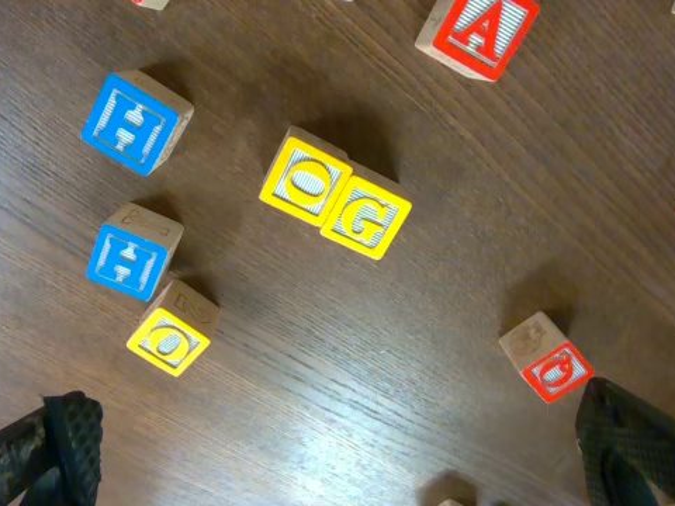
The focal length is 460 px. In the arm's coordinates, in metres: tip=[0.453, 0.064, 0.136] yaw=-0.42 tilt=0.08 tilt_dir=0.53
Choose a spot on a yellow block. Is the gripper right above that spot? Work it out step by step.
Yellow block: pixel (370, 212)
Spot straight below the gripper: (311, 229)
Error right in the picture ≈ 0.026 m
Error up in the picture ≈ 0.008 m
Picture right, in the arm's axes = (cos(yaw), sin(yaw)) = (cos(-0.42), sin(-0.42)) = (0.913, -0.408)
Picture up, in the arm's axes = (-sin(yaw), cos(yaw)) = (0.408, 0.913)
Move = error right * picture right + error up * picture up = 0.026 * (0.913, -0.408) + 0.008 * (0.408, 0.913) = (0.027, -0.003) m
New position = tip + move = (0.453, 0.064) + (0.027, -0.003) = (0.480, 0.061) m
Length of the move = sqrt(0.027^2 + (-0.003)^2) = 0.027 m
Lined up (within 0.02 m)? 0.027 >= 0.02, so no
